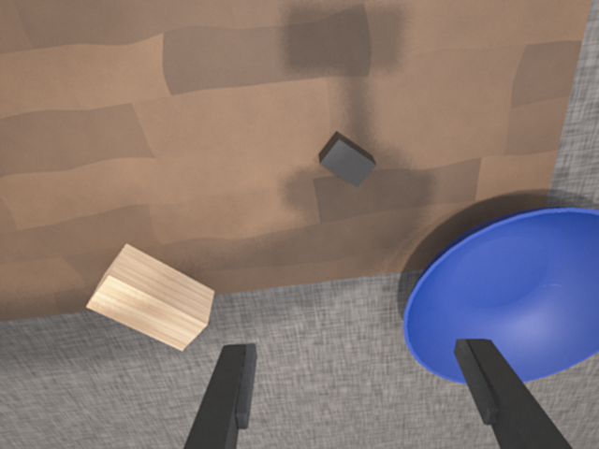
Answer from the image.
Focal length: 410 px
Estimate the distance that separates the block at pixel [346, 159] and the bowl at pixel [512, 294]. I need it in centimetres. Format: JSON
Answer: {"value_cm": 21.0}
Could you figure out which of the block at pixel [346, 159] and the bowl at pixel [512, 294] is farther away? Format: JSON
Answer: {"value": "bowl"}
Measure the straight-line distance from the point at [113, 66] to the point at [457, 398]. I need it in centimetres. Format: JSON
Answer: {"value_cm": 45.9}
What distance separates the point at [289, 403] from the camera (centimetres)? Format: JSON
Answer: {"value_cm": 45.1}
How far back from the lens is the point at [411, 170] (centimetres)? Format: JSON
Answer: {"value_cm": 29.6}
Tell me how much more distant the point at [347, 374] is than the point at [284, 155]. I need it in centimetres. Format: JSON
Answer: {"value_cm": 13.9}
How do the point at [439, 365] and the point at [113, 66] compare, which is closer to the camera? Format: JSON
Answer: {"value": "point at [113, 66]"}
